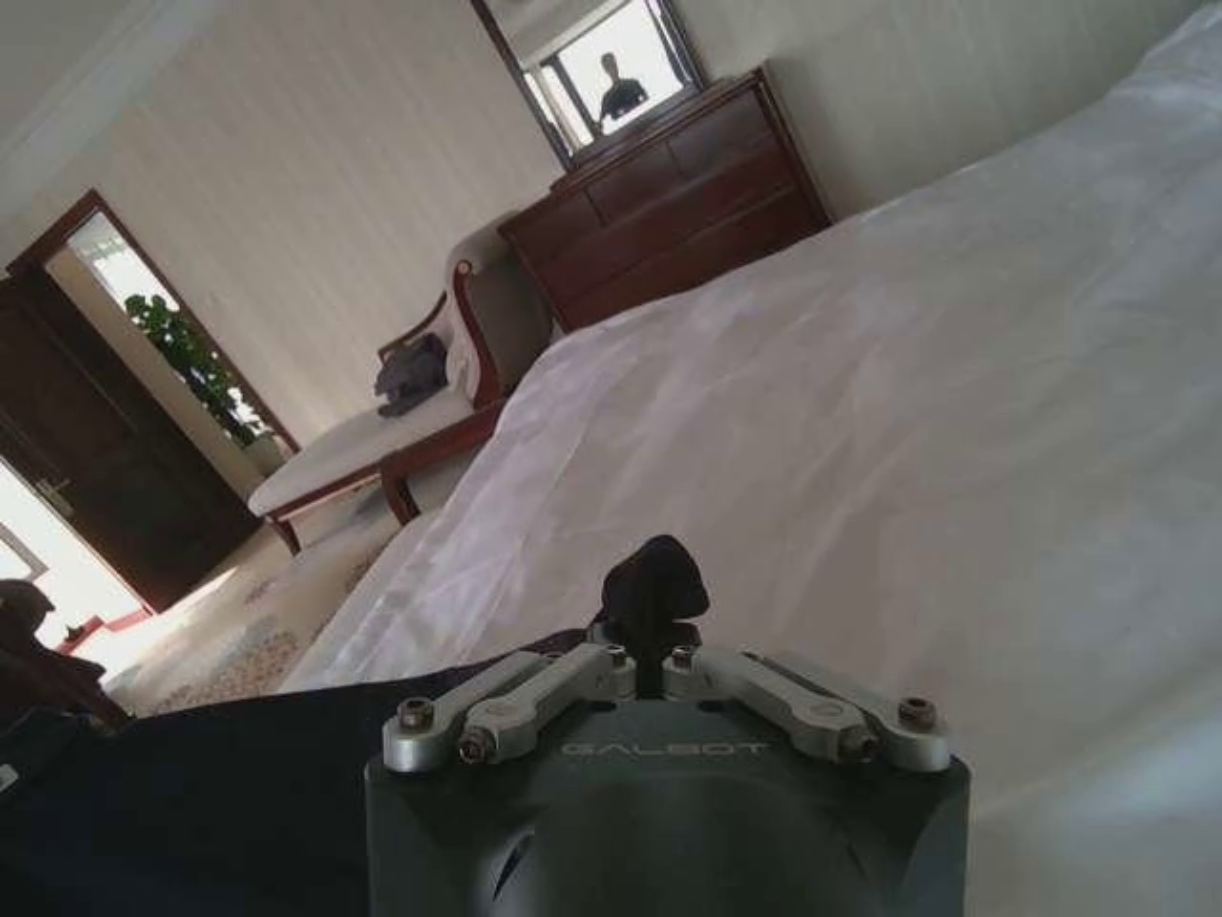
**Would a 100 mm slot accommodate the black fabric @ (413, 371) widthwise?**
no

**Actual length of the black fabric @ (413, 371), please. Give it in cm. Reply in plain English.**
Measured end to end, the black fabric @ (413, 371) is approximately 38.2 cm.

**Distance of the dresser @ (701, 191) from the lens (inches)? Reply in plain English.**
In this image, the depth of the dresser @ (701, 191) is roughly 109.6 in.

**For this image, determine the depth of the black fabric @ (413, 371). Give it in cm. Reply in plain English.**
From the lens, the black fabric @ (413, 371) is about 340.7 cm away.

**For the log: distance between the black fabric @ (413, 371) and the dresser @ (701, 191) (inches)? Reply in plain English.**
The black fabric @ (413, 371) and the dresser @ (701, 191) are 59.3 in apart.

